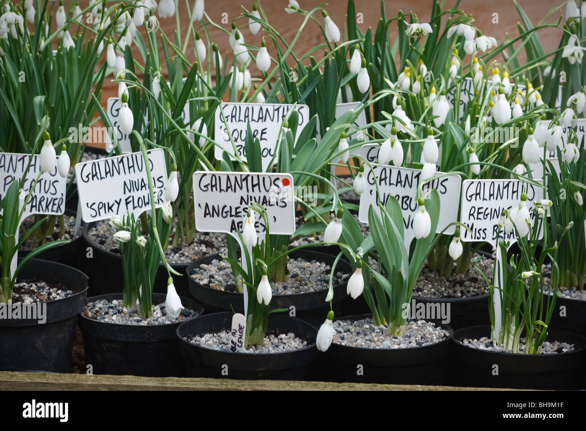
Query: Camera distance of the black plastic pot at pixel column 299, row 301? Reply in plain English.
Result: That's 77 centimetres.
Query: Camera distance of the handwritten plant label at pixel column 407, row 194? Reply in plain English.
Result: That's 76 centimetres.
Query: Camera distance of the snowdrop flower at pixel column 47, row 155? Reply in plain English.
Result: That's 71 centimetres.
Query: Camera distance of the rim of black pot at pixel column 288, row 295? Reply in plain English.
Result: That's 77 centimetres.
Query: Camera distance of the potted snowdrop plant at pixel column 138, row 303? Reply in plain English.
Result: That's 80 centimetres.
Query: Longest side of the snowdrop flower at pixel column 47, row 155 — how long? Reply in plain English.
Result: Approximately 3 centimetres.
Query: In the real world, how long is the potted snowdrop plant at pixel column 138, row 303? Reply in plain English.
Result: That's around 18 centimetres.
